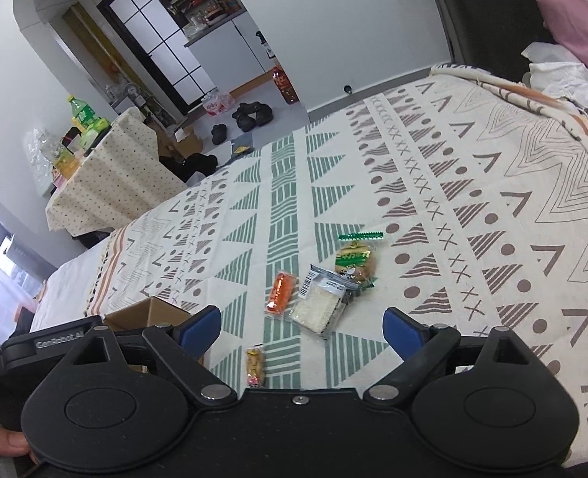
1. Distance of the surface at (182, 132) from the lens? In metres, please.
2.072
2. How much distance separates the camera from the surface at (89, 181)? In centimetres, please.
78.9
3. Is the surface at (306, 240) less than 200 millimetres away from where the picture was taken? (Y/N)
N
